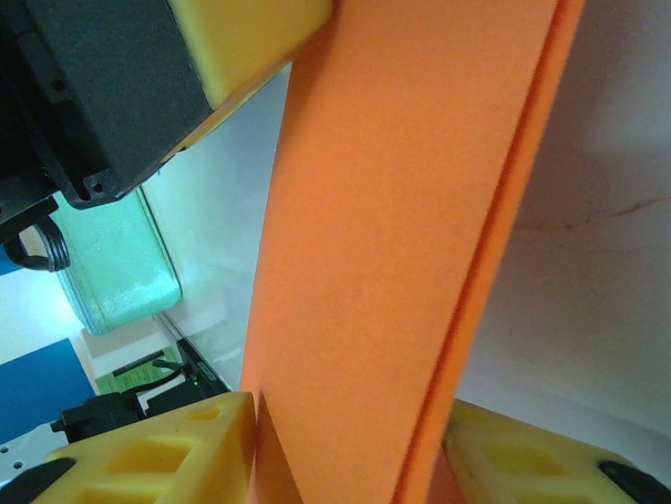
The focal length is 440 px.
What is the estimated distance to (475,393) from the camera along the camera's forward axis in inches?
4.69

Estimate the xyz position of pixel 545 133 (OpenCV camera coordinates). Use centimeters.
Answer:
(3.8, -2.1, 7.8)

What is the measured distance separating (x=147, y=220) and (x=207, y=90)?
348mm

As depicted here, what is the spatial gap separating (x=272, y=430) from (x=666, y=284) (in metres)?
0.076

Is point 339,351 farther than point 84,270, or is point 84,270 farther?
point 84,270

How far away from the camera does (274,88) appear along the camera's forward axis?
14.9cm

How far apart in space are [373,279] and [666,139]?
0.047 meters

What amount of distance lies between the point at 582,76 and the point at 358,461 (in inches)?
2.73

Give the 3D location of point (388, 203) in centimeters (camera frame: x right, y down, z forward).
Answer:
(0.8, -0.8, 6.8)

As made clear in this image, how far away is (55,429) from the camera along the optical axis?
36.7 centimetres

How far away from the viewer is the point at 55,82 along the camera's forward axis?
103 millimetres

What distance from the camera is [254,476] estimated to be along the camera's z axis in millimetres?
94

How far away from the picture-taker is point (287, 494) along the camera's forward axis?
3.16 inches

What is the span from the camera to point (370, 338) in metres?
0.066

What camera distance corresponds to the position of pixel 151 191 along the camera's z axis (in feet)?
1.243

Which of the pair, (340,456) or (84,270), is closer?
(340,456)

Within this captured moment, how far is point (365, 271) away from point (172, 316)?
53.6cm

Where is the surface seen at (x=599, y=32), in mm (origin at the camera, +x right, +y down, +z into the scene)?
(40, -33, 66)

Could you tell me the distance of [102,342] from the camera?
2.252 feet

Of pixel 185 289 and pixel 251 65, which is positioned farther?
pixel 185 289

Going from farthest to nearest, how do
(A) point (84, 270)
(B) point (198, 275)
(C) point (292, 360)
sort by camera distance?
(A) point (84, 270) → (B) point (198, 275) → (C) point (292, 360)

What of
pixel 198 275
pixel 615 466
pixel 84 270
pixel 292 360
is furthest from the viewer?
pixel 84 270
